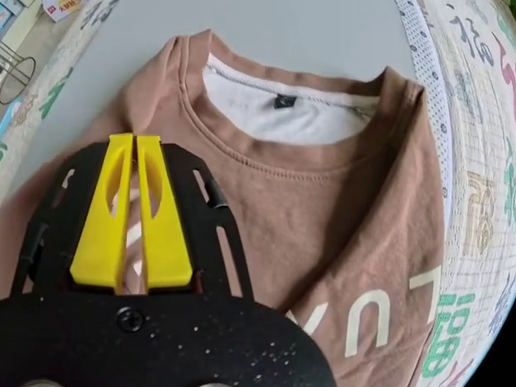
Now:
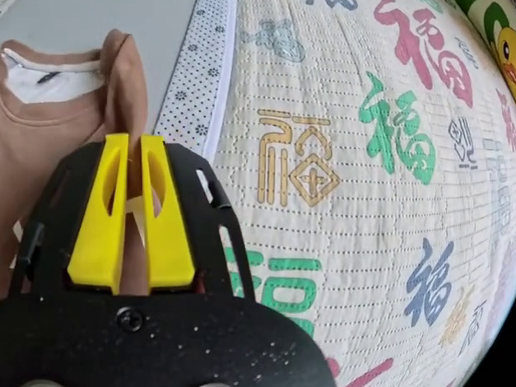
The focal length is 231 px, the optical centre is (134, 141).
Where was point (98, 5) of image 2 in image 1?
[282, 11]
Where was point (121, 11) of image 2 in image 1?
[324, 30]
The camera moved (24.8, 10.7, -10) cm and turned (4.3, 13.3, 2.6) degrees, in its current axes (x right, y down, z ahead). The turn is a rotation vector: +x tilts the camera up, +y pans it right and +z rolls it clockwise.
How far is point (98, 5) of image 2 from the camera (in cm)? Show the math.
Match in image 1: (282, 11)
Lens distortion: too large to triangulate
Depth by eye ≈ 48.1 cm
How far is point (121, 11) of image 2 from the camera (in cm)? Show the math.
Match in image 1: (324, 30)
Lens distortion: too large to triangulate
Depth by eye ≈ 44.0 cm
